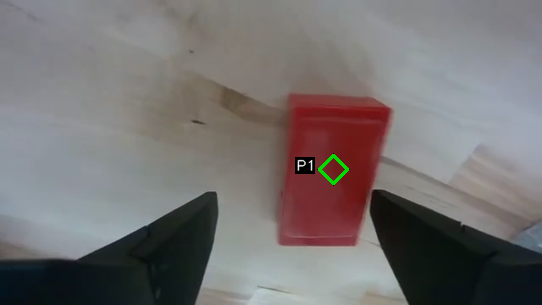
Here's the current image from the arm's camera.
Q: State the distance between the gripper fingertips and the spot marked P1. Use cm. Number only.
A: 1.9
